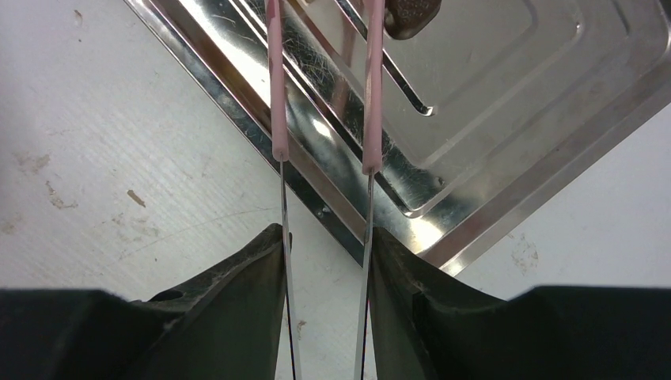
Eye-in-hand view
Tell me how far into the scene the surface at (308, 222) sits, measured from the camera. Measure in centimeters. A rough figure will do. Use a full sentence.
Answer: The picture puts the surface at (308, 222) at a depth of 21 centimetres.
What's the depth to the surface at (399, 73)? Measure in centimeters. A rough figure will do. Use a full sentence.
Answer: The range from the camera to the surface at (399, 73) is 20 centimetres.
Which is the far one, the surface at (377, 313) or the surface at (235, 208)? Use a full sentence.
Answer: Depth comparison of the surface at (377, 313) and the surface at (235, 208): the farther is the surface at (235, 208).
